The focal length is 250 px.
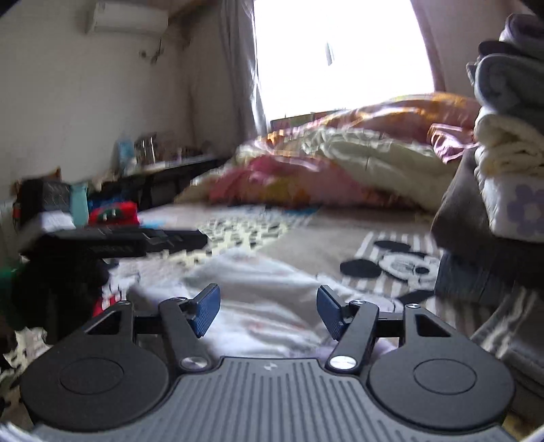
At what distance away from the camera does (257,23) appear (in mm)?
1616

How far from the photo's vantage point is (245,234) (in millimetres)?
570

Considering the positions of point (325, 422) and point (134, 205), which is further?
point (134, 205)

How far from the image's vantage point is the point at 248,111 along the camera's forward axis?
1.73 metres

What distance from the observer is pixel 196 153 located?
2146 millimetres

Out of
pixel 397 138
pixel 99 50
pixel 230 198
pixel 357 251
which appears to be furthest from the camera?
pixel 99 50

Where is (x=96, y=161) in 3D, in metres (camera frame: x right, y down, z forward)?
(-1.335, -0.526, 1.603)

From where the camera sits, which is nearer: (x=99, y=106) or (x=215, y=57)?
(x=99, y=106)

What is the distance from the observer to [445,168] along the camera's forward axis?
45.6 cm

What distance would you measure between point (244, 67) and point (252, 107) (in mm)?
354

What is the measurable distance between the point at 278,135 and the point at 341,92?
26.66 inches

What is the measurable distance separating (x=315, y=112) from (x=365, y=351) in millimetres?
1806

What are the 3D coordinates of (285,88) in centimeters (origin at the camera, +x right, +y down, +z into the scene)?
(13.8, -107.1, 171.5)

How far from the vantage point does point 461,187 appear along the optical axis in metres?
0.25

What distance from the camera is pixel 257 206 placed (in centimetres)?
83.7

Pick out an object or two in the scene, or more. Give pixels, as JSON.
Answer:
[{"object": "white garment", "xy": [258, 289]}]

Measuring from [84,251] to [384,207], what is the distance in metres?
0.62

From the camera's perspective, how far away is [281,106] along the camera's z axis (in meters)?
1.78
